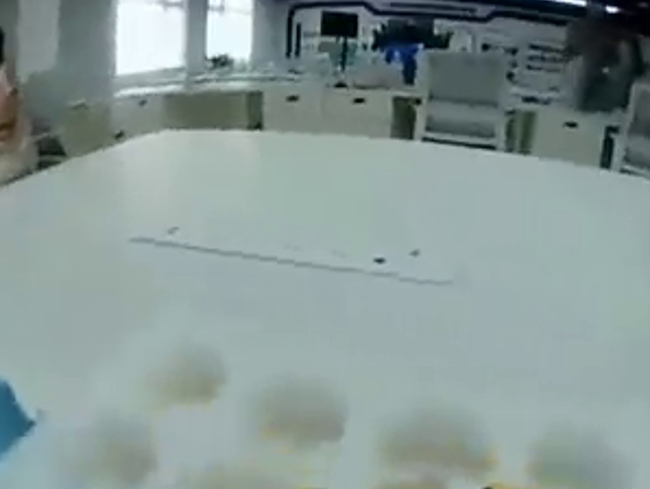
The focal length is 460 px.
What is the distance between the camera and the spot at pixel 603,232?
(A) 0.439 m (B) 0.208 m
A
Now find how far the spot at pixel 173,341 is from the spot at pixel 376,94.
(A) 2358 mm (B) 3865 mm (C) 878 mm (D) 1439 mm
A
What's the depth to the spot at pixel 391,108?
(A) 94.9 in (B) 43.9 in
A
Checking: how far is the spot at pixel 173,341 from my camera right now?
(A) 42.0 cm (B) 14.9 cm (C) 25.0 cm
C
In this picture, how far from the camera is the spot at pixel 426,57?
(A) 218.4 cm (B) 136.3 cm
A
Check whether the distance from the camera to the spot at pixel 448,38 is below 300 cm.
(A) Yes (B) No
B
